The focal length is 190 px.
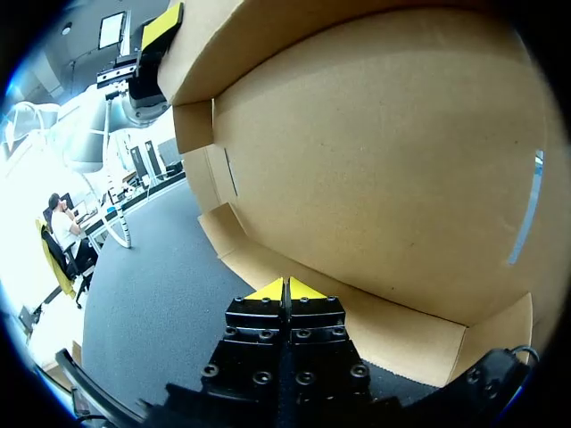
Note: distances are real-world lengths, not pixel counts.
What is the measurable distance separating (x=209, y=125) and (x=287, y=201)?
4.17 inches

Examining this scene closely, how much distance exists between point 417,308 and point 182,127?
0.706 feet

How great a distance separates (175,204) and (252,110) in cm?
34.4

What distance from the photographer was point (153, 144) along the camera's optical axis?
3.270 ft

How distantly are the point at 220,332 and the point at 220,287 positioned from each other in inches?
1.58

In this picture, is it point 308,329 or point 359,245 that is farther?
point 359,245

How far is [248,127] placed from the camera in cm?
11.6

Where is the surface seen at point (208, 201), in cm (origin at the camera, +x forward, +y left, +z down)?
(19.9, 8.9, -1.4)

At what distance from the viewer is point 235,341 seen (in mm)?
61

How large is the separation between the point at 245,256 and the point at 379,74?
154 mm

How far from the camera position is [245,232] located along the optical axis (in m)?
0.176

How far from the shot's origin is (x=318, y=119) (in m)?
0.080

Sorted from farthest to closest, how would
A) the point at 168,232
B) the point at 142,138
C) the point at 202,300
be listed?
the point at 142,138, the point at 168,232, the point at 202,300

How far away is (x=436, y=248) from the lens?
0.062 meters

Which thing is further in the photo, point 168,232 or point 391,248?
point 168,232

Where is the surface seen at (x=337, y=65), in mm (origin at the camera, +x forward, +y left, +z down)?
(61, -22, -65)

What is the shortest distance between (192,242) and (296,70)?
0.200 m

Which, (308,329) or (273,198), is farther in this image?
(273,198)

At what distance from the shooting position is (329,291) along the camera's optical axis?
10.9 centimetres

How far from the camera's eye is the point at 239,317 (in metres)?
0.070

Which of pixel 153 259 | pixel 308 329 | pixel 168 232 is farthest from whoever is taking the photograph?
pixel 168 232

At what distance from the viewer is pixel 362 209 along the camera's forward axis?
8.4 cm

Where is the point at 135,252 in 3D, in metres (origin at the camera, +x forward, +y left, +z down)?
(0.204, 0.223, 0.057)
